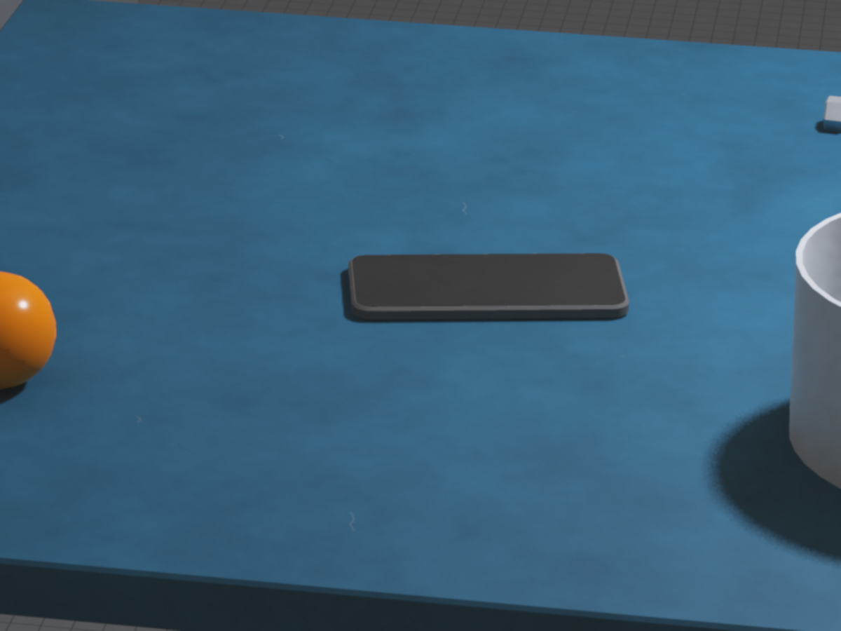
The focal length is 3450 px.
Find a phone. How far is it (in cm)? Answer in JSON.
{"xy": [486, 287], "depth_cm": 185.6}
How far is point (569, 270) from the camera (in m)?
1.88
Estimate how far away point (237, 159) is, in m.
2.04
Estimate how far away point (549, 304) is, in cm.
183.7
